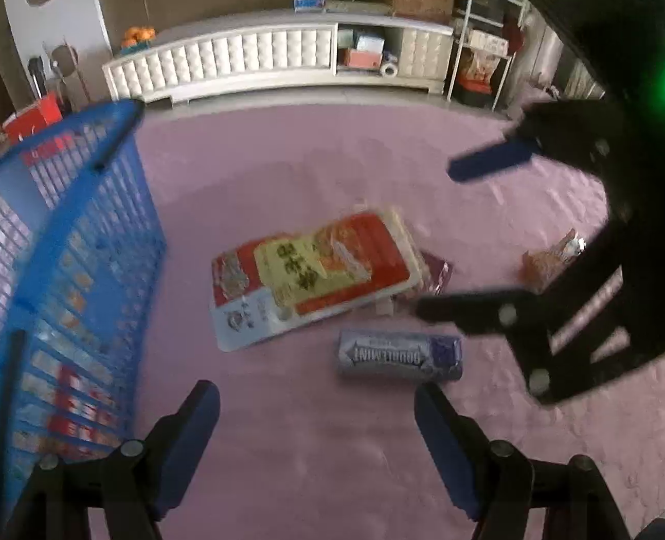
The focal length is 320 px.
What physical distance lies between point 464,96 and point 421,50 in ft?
1.054

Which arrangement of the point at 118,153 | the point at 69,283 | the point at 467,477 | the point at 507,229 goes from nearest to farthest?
the point at 467,477 → the point at 69,283 → the point at 118,153 → the point at 507,229

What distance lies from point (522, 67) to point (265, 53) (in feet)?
4.187

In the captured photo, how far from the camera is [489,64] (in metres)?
1.185

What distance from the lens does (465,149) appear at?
33.2 cm

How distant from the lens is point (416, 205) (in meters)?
0.265

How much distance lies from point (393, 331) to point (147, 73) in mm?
1606

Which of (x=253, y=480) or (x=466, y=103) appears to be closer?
(x=253, y=480)

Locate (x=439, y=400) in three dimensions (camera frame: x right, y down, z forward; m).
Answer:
(0.035, 0.041, 0.091)

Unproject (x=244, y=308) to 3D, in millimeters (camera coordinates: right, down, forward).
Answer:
(-56, 24, 194)

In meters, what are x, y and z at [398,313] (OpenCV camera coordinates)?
(0.044, 0.028, 0.202)

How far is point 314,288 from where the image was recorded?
0.622 ft

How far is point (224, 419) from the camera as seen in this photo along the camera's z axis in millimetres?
158

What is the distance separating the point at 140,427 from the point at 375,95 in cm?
154.3

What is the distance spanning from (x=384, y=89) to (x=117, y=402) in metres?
1.639

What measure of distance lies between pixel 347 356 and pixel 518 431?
0.126 meters

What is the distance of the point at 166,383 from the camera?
0.167m

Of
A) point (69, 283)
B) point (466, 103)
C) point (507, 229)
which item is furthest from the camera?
point (466, 103)

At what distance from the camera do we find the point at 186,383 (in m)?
0.168

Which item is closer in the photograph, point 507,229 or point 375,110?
point 507,229

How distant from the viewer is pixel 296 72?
1252 mm

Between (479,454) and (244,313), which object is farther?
(244,313)

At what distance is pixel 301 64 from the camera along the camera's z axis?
123.2 centimetres
